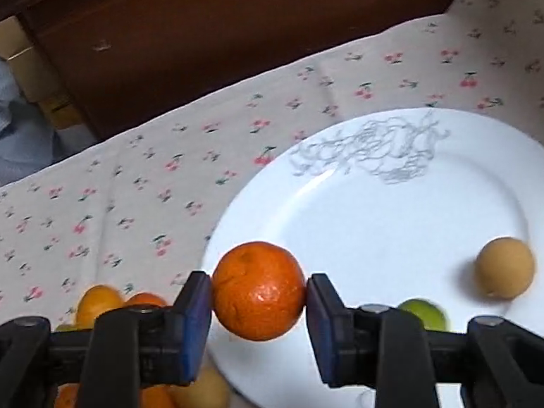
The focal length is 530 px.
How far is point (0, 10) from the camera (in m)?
0.44
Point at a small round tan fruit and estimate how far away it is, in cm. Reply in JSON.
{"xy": [503, 268], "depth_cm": 20.7}
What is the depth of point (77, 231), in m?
0.39
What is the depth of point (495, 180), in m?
0.27
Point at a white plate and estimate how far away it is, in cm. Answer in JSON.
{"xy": [390, 204], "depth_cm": 29.1}
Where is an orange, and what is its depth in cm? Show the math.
Location: (256, 280)
Edge pixels: (258, 242), (258, 340)
Size in the image = 340 - 242 = 98 px
Real size ≈ 2.9 cm
Depth = focal length * real size / size in the image = 530 * 2.9 / 98 = 15.7 cm
